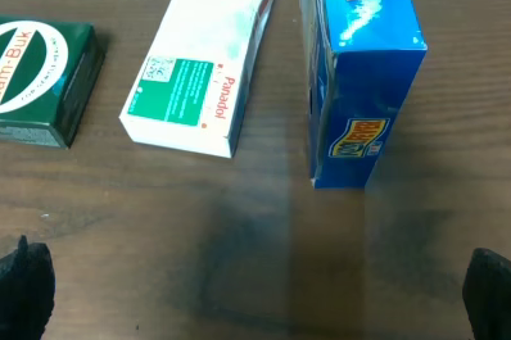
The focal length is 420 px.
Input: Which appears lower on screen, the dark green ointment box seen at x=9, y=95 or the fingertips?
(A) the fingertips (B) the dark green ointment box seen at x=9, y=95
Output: (A)
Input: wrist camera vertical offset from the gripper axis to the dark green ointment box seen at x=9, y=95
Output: Up: 0.5 centimeters.
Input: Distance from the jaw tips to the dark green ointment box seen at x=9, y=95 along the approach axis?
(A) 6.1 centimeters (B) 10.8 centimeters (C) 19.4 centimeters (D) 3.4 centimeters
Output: (B)
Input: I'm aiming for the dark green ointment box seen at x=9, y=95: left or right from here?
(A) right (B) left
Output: (B)
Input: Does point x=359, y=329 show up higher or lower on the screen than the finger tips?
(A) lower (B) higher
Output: (A)
